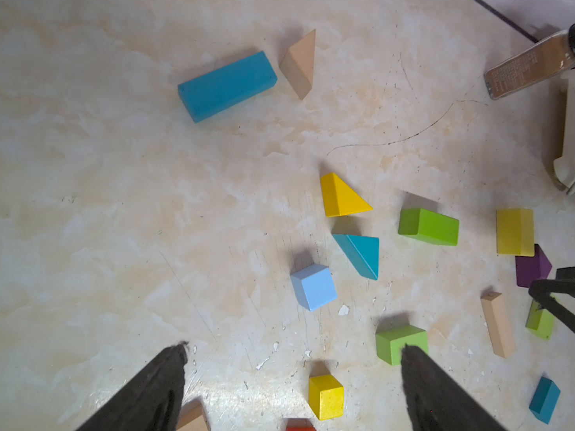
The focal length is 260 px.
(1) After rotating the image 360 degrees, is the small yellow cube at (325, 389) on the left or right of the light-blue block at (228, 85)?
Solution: right
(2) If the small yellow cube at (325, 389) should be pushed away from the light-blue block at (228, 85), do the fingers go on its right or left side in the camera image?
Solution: left
